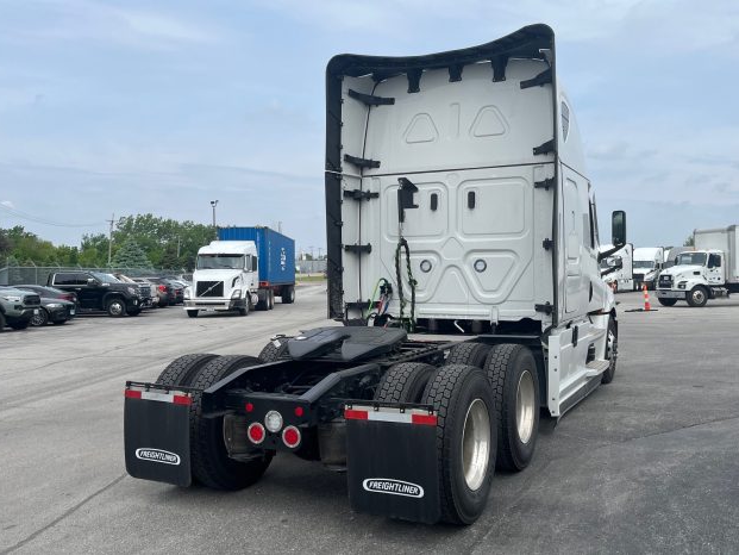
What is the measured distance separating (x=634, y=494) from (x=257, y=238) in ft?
91.5

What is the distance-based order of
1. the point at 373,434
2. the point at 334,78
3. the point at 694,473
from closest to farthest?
the point at 373,434, the point at 694,473, the point at 334,78

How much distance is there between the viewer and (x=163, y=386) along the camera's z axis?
516 cm

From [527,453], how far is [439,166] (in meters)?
3.09

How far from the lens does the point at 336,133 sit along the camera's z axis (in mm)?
7526

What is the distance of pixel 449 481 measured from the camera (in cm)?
427

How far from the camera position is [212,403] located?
5.05m

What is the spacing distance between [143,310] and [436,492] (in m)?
30.5

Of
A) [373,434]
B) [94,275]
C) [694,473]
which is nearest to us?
[373,434]

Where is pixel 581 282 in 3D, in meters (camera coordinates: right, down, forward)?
(2.33, 0.06, 7.95)

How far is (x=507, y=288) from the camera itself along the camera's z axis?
23.6 feet

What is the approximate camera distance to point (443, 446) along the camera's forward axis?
4296 mm

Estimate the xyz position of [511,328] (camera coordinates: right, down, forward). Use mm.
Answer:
(1429, 510, 7316)

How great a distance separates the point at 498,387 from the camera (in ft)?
18.5

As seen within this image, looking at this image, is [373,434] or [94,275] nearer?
[373,434]

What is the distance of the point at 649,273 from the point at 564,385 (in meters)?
40.0

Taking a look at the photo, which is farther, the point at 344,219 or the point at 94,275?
the point at 94,275

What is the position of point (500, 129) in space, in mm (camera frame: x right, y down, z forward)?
(1320, -1493, 7310)

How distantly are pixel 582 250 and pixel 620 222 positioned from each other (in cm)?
102

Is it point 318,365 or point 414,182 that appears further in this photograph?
point 414,182

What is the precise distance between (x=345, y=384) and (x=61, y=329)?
20275 millimetres

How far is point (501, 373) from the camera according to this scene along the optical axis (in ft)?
18.7

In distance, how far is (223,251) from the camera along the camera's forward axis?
96.8ft
